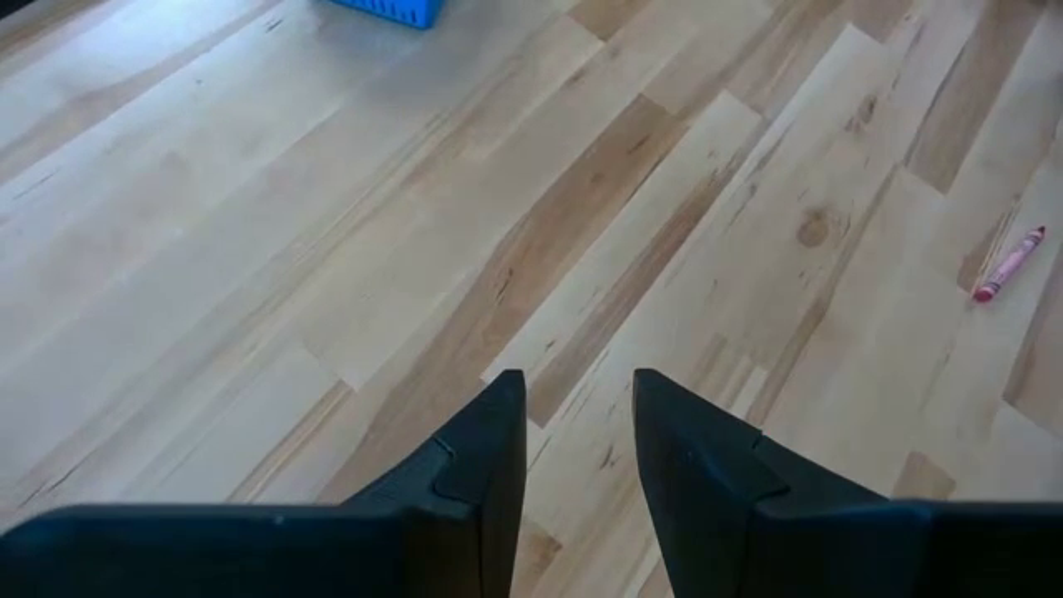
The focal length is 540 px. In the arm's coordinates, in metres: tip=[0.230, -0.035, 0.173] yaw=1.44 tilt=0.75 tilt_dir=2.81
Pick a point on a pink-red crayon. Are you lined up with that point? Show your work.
Pink-red crayon: pixel (1009, 266)
Spot straight below the gripper: (492, 474)
Offset right in the image: about 0.362 m
Offset up in the image: about 0.142 m
Image right, in the arm's axes = (cos(yaw), sin(yaw)) = (cos(1.44), sin(1.44)) = (0.130, 0.991)
Image up, in the arm's axes = (-sin(yaw), cos(yaw)) = (-0.991, 0.130)
Move = offset right * image right + offset up * image up = 0.362 * (0.130, 0.991) + 0.142 * (-0.991, 0.130) = (-0.094, 0.377) m
New position = tip + move = (0.230, -0.035) + (-0.094, 0.377) = (0.136, 0.342) m
Length of the move = sqrt((-0.094)^2 + 0.377^2) = 0.389 m
Lined up (within 0.02 m)? 0.389 >= 0.02, so no
